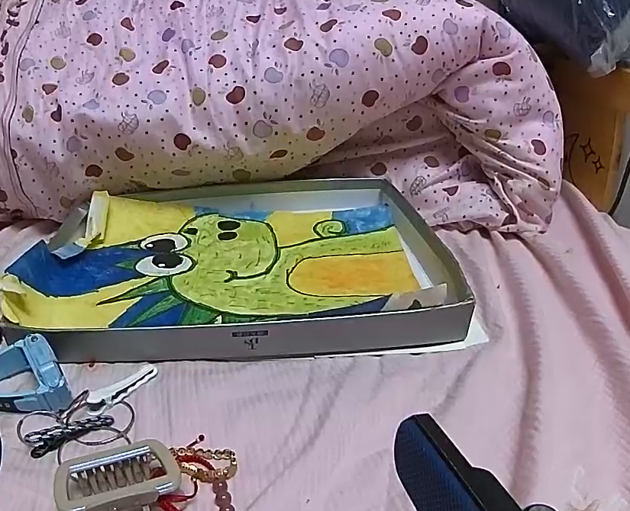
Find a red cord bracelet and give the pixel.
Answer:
(207, 496)

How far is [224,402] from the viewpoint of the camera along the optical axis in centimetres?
27.4

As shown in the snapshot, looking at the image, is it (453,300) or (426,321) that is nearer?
(426,321)

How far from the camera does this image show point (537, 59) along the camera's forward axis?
1.511ft

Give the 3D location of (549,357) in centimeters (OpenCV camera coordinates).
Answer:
(17.0, 6.7, 29.9)

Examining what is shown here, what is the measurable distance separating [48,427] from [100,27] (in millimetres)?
449

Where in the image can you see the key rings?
(77, 427)

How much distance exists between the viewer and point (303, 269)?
41.9cm

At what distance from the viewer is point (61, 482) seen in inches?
7.02

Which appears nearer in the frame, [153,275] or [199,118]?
[153,275]

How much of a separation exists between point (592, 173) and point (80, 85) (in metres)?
0.633

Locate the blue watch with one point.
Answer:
[12,385]

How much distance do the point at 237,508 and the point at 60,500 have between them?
86mm

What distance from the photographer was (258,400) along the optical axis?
10.95 inches

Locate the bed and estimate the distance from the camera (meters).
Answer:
[589,362], 0.291 meters

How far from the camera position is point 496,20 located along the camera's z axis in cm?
43.5

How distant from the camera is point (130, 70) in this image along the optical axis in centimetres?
43.8

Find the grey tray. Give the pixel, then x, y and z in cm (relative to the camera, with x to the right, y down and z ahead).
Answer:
(253, 343), at (-4.0, 5.8, 30.5)

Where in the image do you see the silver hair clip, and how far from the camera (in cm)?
[119,488], 18.1 cm

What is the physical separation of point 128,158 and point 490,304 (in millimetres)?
373

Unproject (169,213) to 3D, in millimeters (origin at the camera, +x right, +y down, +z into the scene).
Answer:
(-157, -46, 495)

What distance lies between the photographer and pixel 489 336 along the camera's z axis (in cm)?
33.8
